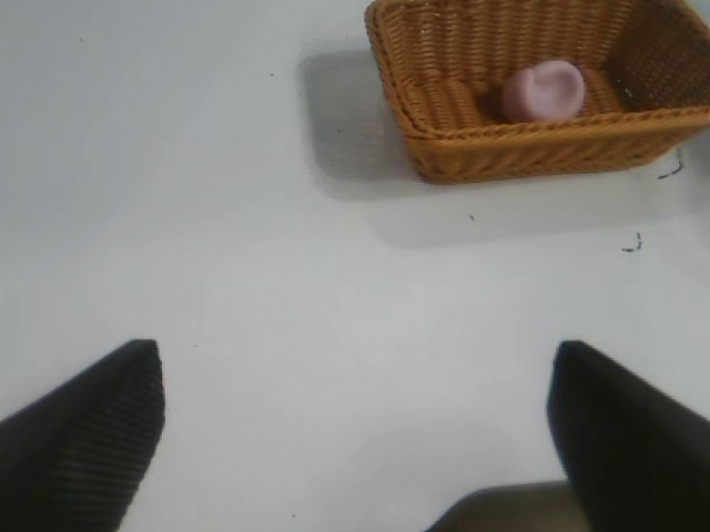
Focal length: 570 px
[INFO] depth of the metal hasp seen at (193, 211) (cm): No metal hasp in view.
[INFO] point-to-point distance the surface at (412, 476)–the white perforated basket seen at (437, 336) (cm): Not in view.
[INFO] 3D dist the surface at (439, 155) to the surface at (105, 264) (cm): 23.8
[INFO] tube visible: No.
